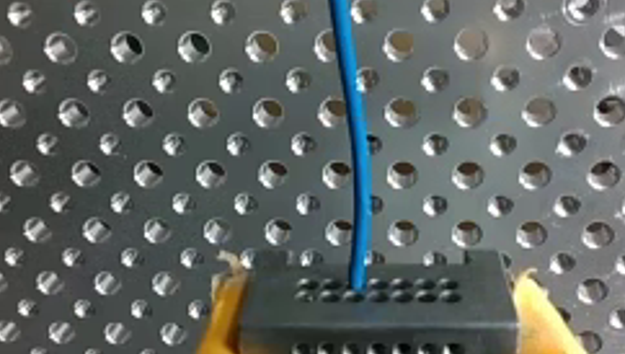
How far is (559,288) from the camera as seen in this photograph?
24.5cm

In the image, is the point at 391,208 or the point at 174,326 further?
the point at 174,326

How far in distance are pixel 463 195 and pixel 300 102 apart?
5.8 cm

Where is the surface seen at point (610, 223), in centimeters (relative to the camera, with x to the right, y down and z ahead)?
(9.2, 1.4, 23.4)

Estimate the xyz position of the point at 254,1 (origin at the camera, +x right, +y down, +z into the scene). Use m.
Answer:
(-0.016, -0.050, 0.223)

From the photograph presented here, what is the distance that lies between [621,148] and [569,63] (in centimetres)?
3.1

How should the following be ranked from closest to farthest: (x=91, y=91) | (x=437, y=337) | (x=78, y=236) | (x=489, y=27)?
1. (x=437, y=337)
2. (x=489, y=27)
3. (x=91, y=91)
4. (x=78, y=236)

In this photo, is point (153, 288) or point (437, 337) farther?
point (153, 288)

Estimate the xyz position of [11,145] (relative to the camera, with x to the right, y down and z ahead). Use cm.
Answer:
(-9.4, -1.0, 25.3)

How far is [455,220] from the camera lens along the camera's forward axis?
241 mm

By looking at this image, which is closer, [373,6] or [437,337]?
[437,337]

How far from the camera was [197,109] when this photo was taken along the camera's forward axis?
241 mm

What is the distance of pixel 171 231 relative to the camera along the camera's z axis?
0.844 feet

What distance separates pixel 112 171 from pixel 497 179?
0.396 ft

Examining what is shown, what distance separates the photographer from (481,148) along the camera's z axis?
0.231 metres

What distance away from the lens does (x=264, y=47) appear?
23.0 centimetres

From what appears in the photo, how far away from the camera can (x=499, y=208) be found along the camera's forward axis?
0.240 metres

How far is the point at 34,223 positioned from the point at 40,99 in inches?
1.77

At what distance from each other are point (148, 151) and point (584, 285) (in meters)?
0.146

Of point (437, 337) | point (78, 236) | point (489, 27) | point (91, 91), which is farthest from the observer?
point (78, 236)

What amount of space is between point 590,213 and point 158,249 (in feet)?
0.457

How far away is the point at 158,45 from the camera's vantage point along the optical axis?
0.233 metres

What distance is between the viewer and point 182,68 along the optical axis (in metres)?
0.234
